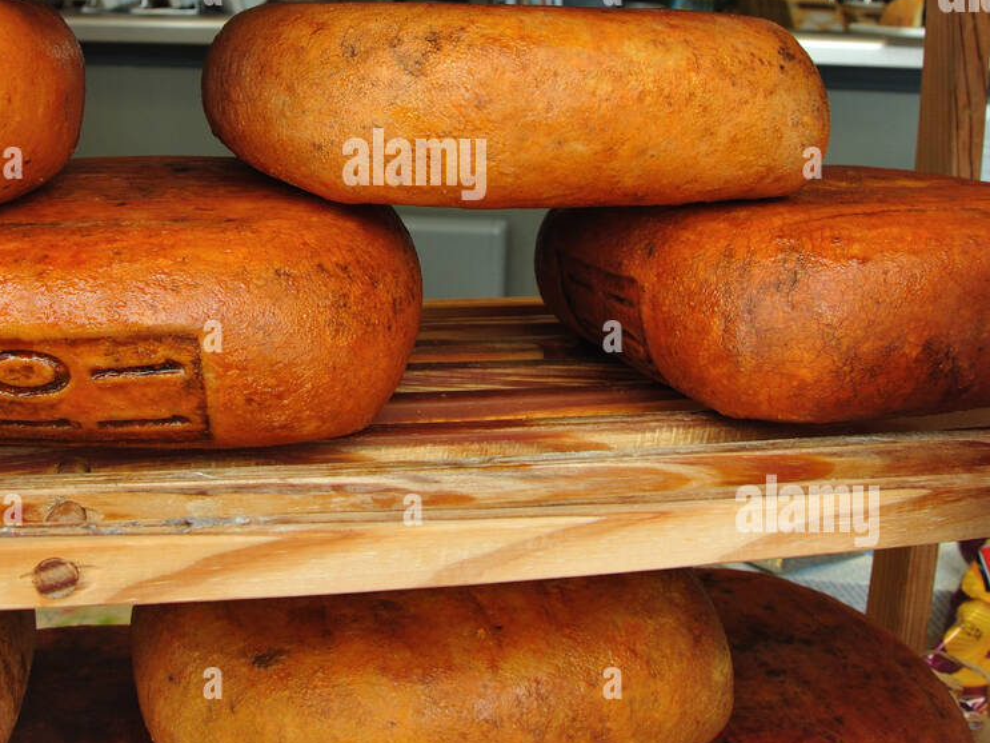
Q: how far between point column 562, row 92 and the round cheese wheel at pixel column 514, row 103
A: Approximately 22 millimeters.
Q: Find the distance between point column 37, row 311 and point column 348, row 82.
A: Approximately 167 millimeters.
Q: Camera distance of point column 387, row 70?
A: Approximately 727 millimeters.
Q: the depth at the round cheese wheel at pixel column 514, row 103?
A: Approximately 722 millimeters.
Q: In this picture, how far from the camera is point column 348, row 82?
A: Approximately 734 millimeters.
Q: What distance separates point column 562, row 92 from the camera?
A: Approximately 727 millimeters.
